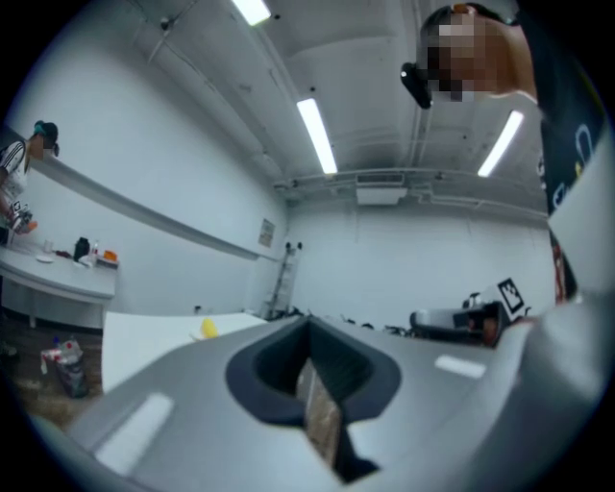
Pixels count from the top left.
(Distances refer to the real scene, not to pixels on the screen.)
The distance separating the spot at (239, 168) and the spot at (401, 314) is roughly 4.05 m.
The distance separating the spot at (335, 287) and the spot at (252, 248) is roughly 1.88 m.
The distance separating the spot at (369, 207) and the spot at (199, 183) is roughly 3.32 m.
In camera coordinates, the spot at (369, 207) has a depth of 3.19 m.
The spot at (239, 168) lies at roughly 2.23 m from the camera.
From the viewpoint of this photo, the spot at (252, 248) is 2.70 m away.
